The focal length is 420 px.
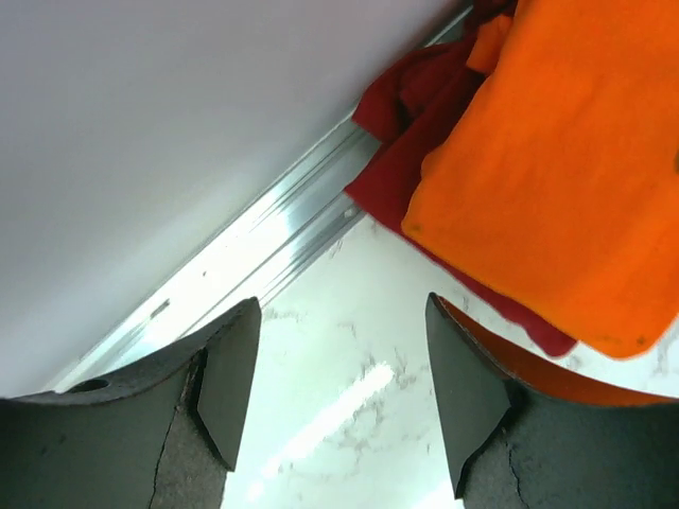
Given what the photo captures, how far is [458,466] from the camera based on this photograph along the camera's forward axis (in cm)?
10.8

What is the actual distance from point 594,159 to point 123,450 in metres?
0.236

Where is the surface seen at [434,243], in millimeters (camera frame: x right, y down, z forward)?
(51, -7, 240)

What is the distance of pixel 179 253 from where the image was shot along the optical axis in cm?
26.0

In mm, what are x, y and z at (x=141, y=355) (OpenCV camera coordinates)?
(-146, 71, 295)

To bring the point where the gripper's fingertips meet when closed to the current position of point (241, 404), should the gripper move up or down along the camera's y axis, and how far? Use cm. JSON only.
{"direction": "down", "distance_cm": 2.6}

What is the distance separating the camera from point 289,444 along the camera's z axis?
310 mm

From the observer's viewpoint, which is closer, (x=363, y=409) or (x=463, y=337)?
(x=463, y=337)

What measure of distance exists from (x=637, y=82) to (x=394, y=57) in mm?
130

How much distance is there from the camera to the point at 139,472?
6.4 cm

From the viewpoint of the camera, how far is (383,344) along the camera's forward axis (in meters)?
0.303

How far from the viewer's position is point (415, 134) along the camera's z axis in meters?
0.254

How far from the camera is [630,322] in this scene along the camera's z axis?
241 millimetres

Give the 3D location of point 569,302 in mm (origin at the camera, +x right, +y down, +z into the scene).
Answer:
(128, 27, 236)

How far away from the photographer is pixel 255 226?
28.7cm

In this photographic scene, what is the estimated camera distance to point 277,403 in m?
0.304

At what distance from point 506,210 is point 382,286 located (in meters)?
0.107

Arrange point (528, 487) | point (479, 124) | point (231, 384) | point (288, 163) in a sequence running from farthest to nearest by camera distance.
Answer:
point (288, 163), point (479, 124), point (231, 384), point (528, 487)

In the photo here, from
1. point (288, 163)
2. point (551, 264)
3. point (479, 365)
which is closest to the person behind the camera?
point (479, 365)

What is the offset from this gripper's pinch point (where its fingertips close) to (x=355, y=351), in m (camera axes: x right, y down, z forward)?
(0.009, 0.051, 0.153)

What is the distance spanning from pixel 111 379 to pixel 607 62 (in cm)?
24.8

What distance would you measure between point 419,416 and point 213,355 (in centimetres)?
25.2

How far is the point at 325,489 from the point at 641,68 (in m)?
0.338

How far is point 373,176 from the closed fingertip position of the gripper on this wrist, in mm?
134

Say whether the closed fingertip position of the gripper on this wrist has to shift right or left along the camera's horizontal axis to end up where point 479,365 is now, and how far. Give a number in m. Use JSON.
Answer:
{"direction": "right", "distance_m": 0.031}

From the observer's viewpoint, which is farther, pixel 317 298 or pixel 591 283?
pixel 317 298
